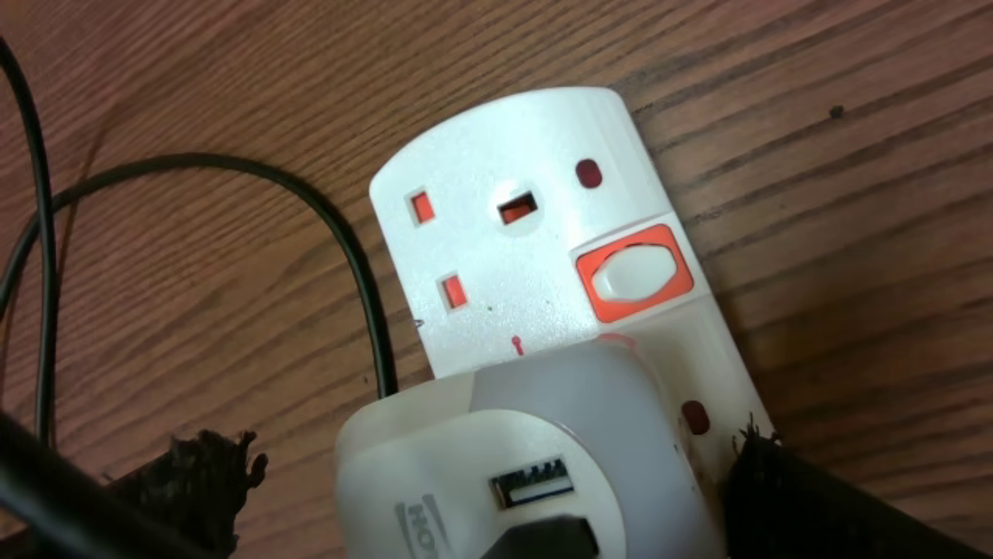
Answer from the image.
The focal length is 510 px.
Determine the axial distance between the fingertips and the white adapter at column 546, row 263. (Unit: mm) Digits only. 31
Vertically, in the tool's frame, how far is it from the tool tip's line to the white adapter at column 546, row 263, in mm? 28 up
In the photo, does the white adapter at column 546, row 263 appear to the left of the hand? no
